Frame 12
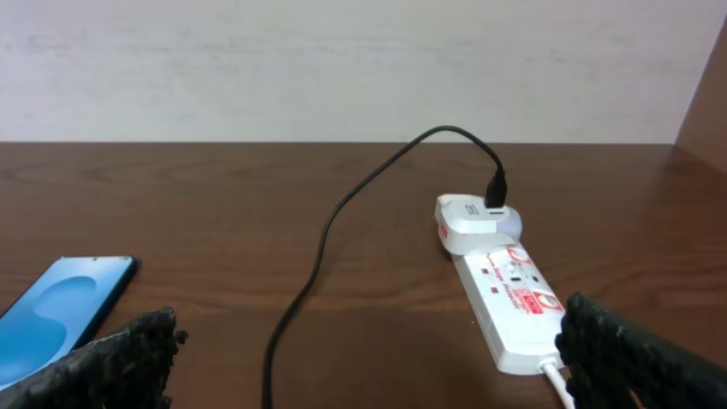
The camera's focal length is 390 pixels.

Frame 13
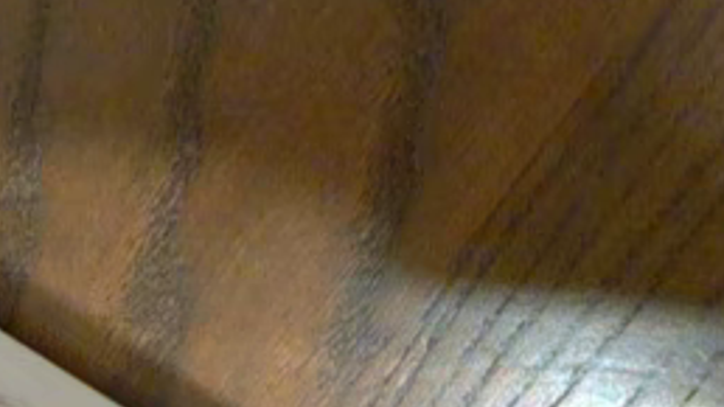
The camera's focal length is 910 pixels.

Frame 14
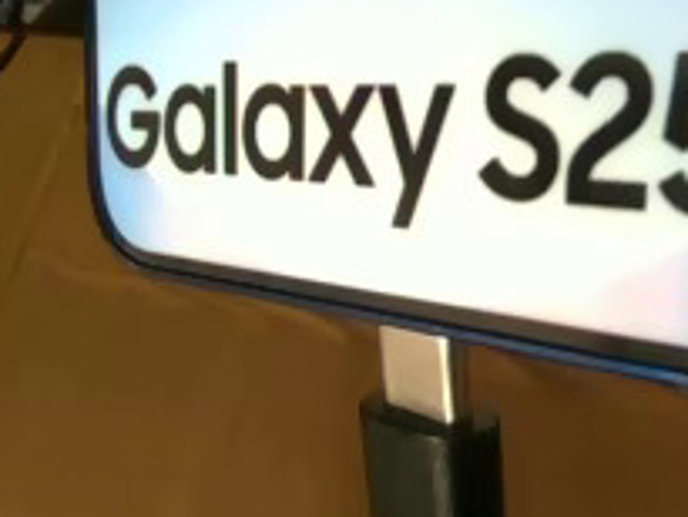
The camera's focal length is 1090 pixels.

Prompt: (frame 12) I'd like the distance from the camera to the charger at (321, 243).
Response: Looks like 376 millimeters.

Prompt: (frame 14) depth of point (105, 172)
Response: I'd say 96 millimeters.

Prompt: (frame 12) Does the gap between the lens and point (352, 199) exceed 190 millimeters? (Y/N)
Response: Y

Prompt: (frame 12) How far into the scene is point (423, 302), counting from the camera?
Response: The depth is 329 millimeters.

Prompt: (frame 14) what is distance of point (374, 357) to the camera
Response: Looks like 556 millimeters.

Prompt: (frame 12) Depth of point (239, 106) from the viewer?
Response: Roughly 569 millimeters.

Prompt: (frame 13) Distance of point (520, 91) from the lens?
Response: Around 99 millimeters.

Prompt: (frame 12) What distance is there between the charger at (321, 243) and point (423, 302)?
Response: It's about 112 millimeters.

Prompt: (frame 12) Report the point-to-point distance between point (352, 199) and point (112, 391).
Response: Approximately 401 millimeters.

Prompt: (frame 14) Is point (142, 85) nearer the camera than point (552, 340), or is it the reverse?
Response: Should be point (552, 340).

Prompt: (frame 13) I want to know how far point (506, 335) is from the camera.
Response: It's 109 millimeters away.

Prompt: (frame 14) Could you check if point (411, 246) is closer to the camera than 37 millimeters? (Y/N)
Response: N

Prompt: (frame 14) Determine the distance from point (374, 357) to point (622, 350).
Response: Close to 496 millimeters.

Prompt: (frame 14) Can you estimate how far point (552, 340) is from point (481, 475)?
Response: Roughly 20 millimeters in a straight line.

